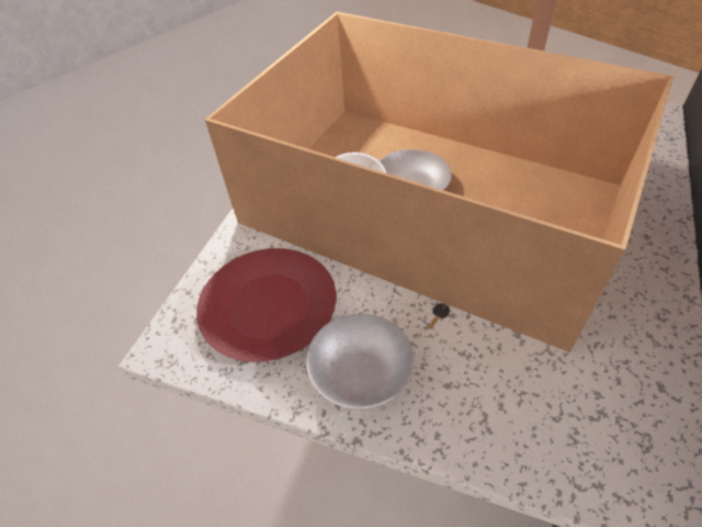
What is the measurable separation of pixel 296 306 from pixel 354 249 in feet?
0.424

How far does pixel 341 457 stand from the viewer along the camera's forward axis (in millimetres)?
1538

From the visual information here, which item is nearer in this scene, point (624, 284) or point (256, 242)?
point (624, 284)

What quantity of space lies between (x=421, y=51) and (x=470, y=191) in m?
0.279

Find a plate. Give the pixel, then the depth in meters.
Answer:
[265,304], 0.803 meters

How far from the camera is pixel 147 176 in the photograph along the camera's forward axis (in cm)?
247.8

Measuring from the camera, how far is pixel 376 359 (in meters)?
0.728

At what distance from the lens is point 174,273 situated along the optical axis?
6.743 feet

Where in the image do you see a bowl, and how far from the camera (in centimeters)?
(360, 361), 72.8 centimeters

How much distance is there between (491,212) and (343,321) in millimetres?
263

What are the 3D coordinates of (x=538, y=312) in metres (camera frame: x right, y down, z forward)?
(0.258, 0.067, 0.697)

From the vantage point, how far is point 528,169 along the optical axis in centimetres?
98.3

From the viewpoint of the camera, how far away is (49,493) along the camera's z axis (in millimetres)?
1515

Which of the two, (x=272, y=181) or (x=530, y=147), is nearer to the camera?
(x=272, y=181)

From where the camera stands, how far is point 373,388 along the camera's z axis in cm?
70.0

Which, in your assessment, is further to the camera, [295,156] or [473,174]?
[473,174]

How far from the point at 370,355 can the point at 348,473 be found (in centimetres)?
91.6

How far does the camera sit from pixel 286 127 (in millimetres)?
963

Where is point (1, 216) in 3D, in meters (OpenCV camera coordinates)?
(-1.616, -0.216, 2.340)
